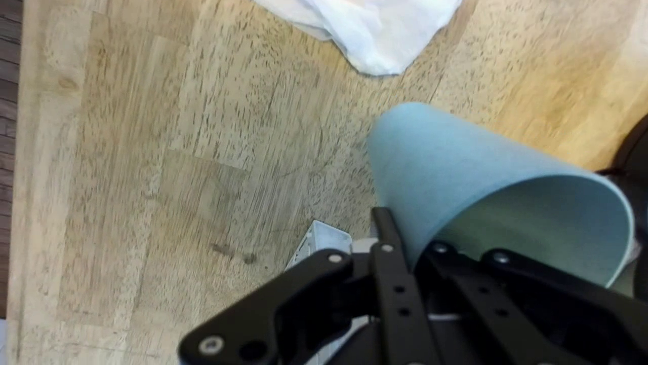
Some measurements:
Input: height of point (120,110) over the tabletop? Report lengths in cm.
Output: Point (120,110) is 0.0cm above the tabletop.
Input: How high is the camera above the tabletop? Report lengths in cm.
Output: The camera is 29.7cm above the tabletop.
